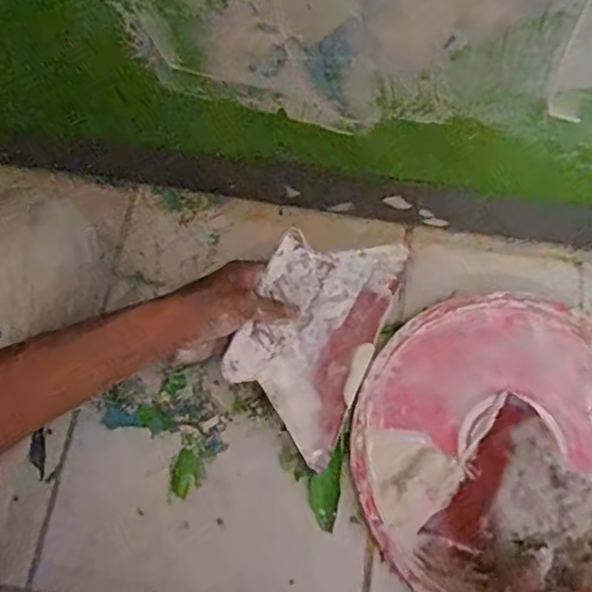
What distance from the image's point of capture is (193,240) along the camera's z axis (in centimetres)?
64.4

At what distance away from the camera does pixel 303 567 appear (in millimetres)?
572

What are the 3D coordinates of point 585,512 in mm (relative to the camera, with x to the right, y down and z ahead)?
(234, 173, 519)

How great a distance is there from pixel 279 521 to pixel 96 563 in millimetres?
167

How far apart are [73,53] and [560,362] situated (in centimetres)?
50.2

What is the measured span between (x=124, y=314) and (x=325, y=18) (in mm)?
263

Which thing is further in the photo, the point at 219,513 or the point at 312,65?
the point at 219,513

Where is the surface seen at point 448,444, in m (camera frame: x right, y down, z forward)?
(0.141, 0.135, 0.584)

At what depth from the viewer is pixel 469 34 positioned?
13.51 inches

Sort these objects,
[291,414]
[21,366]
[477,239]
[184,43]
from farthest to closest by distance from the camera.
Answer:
[477,239], [291,414], [21,366], [184,43]

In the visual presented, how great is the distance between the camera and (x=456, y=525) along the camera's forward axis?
1.856ft

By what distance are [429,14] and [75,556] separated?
532mm

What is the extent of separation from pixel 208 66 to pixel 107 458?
1.240 feet

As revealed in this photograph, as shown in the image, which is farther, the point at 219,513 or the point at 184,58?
the point at 219,513

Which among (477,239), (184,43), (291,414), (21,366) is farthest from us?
(477,239)

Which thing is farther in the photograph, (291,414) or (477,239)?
(477,239)

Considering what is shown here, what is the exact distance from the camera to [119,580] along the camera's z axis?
22.33 inches

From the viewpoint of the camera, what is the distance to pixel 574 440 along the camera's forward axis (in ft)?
1.91

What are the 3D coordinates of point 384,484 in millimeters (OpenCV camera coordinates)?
(79, 168, 572)

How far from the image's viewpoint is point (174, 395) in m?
0.60

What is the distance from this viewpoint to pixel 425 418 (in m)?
0.59

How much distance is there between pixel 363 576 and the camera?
0.57 metres

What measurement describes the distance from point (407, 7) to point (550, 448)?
1.323 ft
